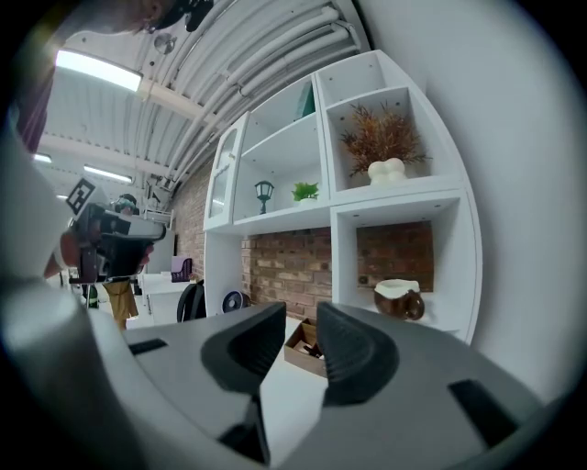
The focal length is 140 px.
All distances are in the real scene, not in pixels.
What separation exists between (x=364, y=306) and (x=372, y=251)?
10.11 inches

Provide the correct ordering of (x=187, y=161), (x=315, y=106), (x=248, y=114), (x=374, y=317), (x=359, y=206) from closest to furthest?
(x=374, y=317), (x=359, y=206), (x=315, y=106), (x=248, y=114), (x=187, y=161)

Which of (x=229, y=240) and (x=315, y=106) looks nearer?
(x=315, y=106)

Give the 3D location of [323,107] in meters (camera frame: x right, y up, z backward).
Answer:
(0.088, 0.403, -0.350)

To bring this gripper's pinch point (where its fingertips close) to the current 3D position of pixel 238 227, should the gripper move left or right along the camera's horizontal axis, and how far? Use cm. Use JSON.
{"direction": "left", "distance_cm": 24.0}

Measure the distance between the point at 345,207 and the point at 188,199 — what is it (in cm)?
277.1

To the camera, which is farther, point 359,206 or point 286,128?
point 286,128

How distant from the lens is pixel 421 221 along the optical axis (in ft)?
1.399

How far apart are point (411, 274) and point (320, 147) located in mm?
553

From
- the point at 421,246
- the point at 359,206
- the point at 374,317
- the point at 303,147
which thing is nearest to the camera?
the point at 374,317

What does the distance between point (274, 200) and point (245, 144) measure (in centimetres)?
33.2

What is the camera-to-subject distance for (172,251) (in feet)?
7.049

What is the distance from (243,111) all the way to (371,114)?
1470mm

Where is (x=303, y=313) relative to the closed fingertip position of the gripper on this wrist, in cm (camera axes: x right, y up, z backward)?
(4.4, -36.6, -55.7)

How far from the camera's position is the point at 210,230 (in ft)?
2.217

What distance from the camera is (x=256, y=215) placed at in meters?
0.642

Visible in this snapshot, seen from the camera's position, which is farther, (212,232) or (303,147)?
(212,232)

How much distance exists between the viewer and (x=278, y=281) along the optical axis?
30.53 inches

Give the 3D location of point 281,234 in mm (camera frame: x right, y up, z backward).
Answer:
(-87, -7, -799)

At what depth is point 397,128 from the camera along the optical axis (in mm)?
255

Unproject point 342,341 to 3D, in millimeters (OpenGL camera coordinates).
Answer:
(31, -72, -76)

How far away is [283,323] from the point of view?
0.325 ft

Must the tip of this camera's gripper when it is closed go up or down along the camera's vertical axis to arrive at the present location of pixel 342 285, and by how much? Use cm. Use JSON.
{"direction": "down", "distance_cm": 6.2}

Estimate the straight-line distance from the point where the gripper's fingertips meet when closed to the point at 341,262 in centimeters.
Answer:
21.5

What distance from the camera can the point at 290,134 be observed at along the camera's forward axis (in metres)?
0.457

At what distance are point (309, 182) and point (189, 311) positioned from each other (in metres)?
1.188

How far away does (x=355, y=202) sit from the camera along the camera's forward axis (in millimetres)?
279
